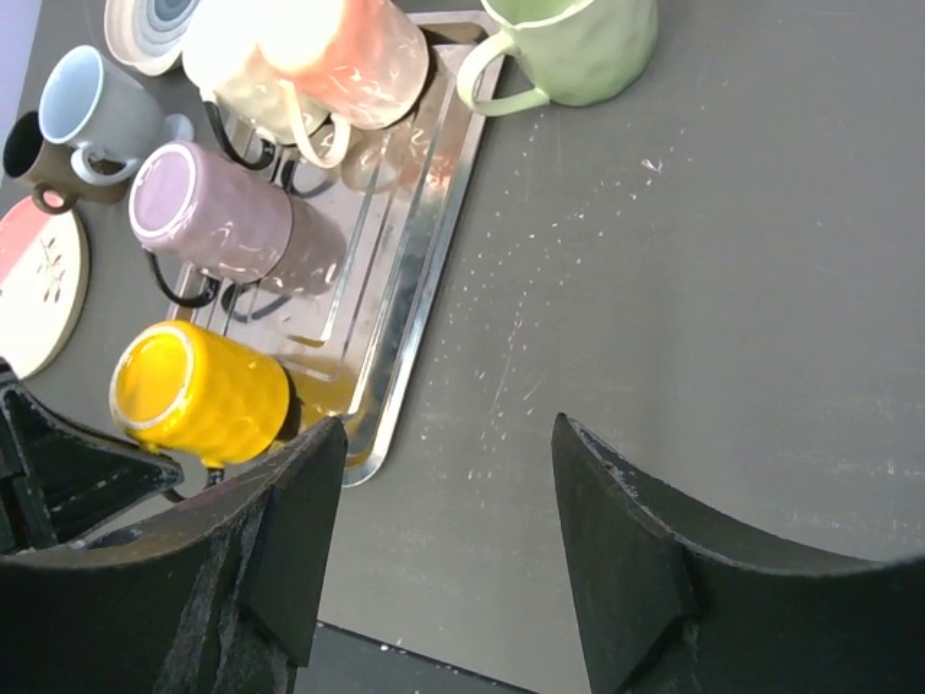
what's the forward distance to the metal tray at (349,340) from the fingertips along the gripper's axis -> 19.3 centimetres.
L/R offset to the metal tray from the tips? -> 7.8 centimetres left to line up with the metal tray.
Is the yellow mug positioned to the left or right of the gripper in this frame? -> Left, judging by the image.
